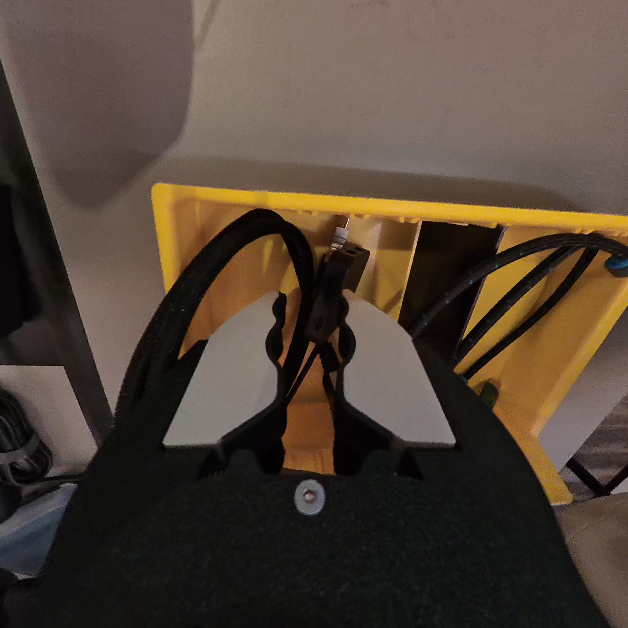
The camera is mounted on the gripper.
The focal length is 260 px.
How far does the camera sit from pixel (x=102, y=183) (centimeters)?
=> 16.4 cm.
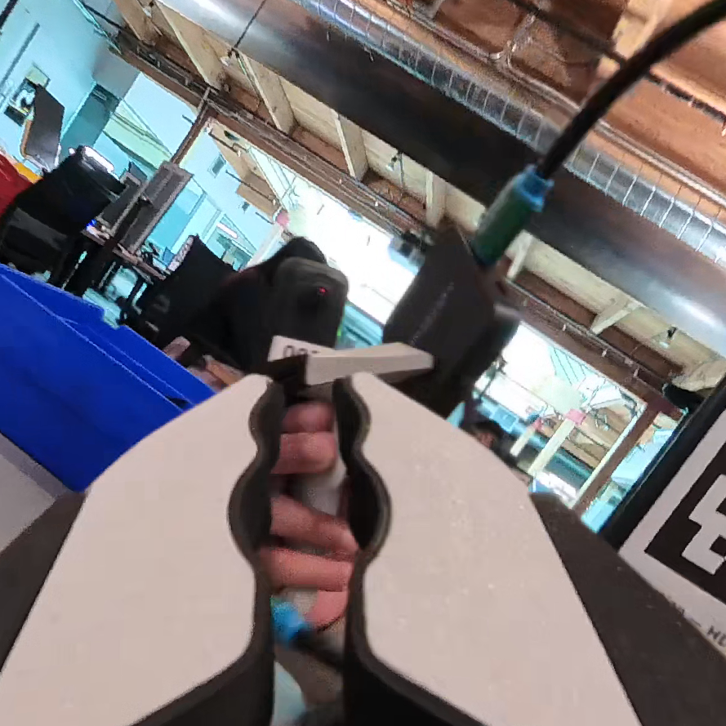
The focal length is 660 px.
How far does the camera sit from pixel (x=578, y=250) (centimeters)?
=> 461.8 cm.
